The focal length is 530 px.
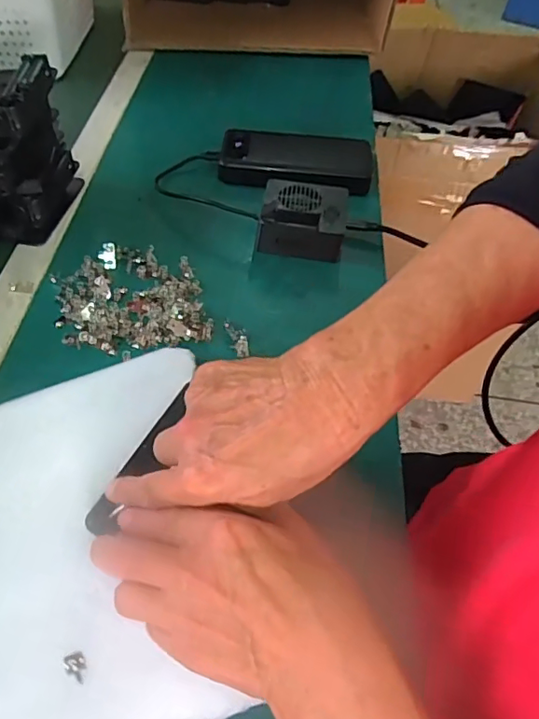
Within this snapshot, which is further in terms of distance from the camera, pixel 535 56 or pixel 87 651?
pixel 535 56

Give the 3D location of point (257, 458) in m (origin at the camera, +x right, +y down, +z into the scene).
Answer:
(-0.008, 0.048, 0.257)

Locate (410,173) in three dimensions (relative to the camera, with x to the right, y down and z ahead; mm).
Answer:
(216, -301, 941)

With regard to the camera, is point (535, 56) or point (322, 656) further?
point (535, 56)

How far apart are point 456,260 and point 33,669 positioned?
11.58 inches

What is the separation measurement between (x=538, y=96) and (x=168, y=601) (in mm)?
1365

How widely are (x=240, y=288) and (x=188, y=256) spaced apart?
0.186 ft

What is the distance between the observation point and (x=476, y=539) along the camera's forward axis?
30.3 cm

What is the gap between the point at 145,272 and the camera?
0.47 metres

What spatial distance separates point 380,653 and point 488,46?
4.267ft

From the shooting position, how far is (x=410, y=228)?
3.257ft

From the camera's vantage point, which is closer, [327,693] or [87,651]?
[327,693]

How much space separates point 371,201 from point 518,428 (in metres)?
0.94

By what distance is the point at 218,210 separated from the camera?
0.50 m

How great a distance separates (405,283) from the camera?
283 millimetres

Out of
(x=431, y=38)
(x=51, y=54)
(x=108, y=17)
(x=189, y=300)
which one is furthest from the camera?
(x=431, y=38)

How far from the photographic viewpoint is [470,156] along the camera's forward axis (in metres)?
0.92

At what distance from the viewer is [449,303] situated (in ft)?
0.89

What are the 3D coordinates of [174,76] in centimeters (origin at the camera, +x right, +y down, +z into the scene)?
(-13.4, -37.8, 71.6)

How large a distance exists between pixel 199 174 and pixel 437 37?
0.87 metres

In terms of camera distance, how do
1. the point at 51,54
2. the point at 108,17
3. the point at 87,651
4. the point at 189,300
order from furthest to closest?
the point at 108,17, the point at 51,54, the point at 189,300, the point at 87,651

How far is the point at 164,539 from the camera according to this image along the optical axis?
27.0 centimetres

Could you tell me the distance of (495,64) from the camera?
4.104 ft
